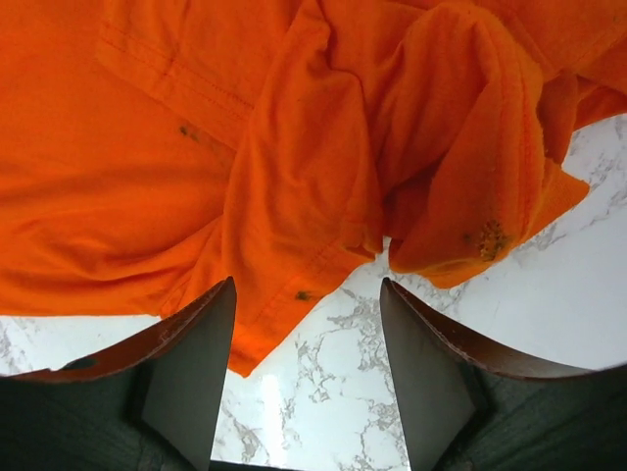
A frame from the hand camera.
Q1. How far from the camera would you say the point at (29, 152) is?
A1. It's about 208 mm away.

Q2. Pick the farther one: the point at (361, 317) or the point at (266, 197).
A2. That's the point at (361, 317).

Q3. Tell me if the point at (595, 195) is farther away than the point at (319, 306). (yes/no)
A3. No.

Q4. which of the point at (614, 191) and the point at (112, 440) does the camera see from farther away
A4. The point at (614, 191) is deeper.

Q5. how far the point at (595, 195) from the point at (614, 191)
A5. About 8 mm, straight-line.

